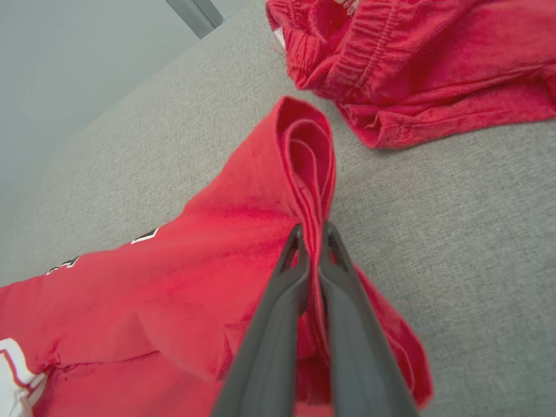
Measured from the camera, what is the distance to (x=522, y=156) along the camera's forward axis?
0.395ft

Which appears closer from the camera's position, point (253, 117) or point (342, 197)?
point (342, 197)

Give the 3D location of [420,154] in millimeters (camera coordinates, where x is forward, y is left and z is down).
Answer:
(145, -76, -29)

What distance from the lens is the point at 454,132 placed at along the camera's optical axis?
5.46 inches

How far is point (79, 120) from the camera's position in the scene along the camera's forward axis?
0.760 metres

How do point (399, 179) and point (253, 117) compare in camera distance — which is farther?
point (253, 117)

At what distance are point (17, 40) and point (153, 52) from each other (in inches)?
10.19

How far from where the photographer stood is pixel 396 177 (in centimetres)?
14.7

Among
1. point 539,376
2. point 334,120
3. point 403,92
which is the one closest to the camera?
point 539,376

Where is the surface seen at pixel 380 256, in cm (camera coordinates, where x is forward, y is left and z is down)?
(14.0, -5.2, 2.4)

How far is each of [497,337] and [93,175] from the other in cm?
37.7

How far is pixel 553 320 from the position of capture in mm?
100

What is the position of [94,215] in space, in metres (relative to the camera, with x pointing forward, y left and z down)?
(0.291, 0.179, 0.006)

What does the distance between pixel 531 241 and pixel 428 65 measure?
0.091 metres

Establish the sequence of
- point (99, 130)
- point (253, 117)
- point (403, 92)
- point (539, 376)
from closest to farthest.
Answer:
point (539, 376), point (403, 92), point (253, 117), point (99, 130)

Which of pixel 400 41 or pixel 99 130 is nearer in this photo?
pixel 400 41

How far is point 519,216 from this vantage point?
115mm

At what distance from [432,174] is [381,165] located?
0.089ft

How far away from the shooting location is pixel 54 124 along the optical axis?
76.2cm

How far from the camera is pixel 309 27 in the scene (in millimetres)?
168

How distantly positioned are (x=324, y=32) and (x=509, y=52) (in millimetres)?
103

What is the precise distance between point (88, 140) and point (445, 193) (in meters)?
0.430

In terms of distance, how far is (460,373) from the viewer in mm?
111
